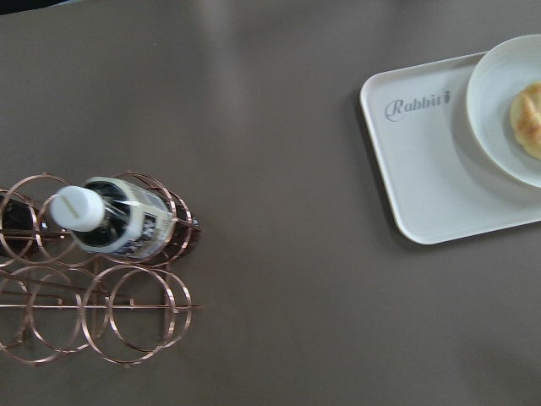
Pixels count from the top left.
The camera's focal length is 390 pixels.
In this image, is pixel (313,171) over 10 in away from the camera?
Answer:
Yes
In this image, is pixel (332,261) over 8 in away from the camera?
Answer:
Yes
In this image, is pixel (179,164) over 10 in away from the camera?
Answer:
Yes
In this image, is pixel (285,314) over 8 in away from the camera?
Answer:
Yes
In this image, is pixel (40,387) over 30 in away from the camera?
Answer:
No
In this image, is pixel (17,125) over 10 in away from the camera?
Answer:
Yes
